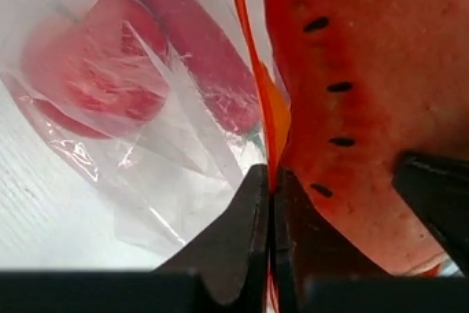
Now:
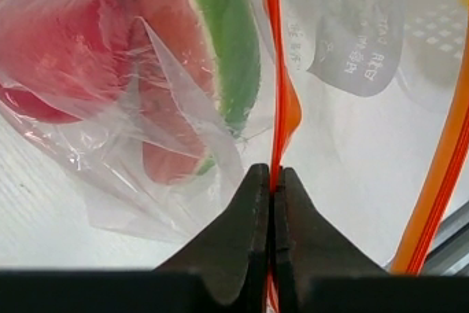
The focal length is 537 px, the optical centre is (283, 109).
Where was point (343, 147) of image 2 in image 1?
hidden
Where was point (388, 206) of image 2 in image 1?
hidden
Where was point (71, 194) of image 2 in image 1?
[74, 198]
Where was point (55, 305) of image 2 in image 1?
on the gripper
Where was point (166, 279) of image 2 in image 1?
on the gripper
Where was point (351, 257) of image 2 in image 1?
on the gripper
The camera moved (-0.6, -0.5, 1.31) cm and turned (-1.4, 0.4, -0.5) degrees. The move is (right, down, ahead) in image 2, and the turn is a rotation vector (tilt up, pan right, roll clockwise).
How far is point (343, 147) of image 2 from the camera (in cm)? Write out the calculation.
In image 1: hidden, so can't triangulate
Estimated depth ≈ 39.0 cm
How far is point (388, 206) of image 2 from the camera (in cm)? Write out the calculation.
In image 1: hidden, so can't triangulate
Estimated depth ≈ 41.6 cm
